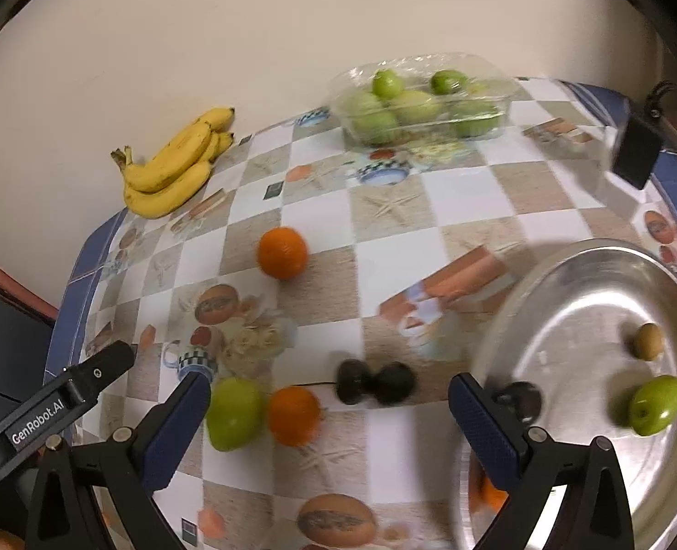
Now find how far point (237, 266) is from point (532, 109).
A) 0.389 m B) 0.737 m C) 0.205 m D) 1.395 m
A)
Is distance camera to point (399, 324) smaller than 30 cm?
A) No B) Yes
B)
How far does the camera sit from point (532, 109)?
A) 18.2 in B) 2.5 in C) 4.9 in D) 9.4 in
D)
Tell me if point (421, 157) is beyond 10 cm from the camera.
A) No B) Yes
B)
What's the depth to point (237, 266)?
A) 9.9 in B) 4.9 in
A)
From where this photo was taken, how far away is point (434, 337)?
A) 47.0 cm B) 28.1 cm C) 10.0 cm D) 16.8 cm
D)
